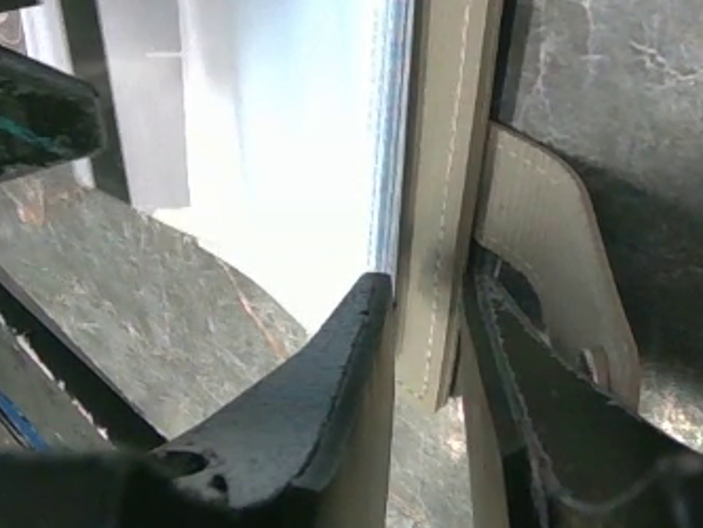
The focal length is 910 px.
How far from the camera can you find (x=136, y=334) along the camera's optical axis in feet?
0.952

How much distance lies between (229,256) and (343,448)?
0.127 m

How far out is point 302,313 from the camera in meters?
0.189

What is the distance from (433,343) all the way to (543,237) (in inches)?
1.44

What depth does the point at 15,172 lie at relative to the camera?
16.1 cm

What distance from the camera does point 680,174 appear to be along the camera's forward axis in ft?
0.369

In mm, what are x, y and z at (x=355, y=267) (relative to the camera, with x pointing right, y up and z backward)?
(1, 0, -166)

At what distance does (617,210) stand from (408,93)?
3.6 cm

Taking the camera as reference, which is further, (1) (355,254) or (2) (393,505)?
(2) (393,505)

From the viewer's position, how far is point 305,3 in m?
0.145

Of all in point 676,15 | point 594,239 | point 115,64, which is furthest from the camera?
point 115,64

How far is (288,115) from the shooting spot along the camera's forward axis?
0.162m

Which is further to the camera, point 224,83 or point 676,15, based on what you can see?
point 224,83

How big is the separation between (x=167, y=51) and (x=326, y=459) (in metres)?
0.122

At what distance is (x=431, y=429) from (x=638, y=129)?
0.281 feet

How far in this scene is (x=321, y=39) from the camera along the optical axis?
0.478 ft

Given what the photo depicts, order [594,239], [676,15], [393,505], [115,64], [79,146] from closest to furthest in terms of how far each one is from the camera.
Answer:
[676,15], [594,239], [79,146], [115,64], [393,505]

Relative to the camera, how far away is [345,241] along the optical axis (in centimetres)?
16.5

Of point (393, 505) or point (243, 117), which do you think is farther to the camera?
point (393, 505)

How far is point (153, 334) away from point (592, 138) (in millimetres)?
184

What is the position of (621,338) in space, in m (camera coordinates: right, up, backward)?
(0.038, -0.010, -0.126)

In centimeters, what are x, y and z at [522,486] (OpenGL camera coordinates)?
(1.3, -1.6, -6.8)

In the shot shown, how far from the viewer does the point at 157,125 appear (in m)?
0.189
